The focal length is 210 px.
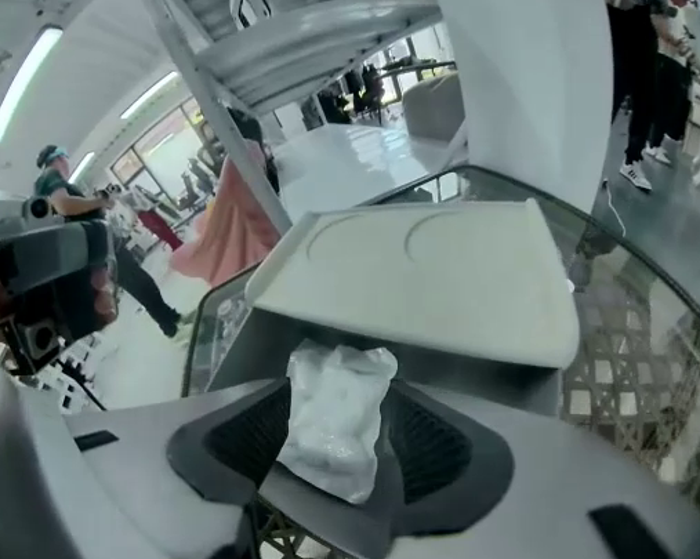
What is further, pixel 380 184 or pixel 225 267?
pixel 225 267

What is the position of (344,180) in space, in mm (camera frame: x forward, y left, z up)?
(629, 16, 318)

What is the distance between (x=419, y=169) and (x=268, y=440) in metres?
0.600

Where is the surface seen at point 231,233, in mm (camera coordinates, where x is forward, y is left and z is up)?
(870, 549, 210)

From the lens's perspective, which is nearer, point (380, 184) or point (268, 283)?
point (268, 283)

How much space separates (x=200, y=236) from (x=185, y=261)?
16.3 cm

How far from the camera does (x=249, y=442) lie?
0.219 feet

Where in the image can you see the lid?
(435, 278)

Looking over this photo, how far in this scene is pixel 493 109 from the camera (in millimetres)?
260

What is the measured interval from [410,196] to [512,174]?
0.196m

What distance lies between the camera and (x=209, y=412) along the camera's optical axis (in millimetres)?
59

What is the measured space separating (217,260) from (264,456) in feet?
3.469

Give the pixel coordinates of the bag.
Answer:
(338, 421)

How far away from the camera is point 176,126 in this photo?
2.712 m

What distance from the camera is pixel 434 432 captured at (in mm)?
70

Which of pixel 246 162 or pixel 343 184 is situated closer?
pixel 246 162

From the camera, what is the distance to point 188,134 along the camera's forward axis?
2.904 m

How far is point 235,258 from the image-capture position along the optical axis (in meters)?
0.957

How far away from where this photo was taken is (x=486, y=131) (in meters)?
0.302
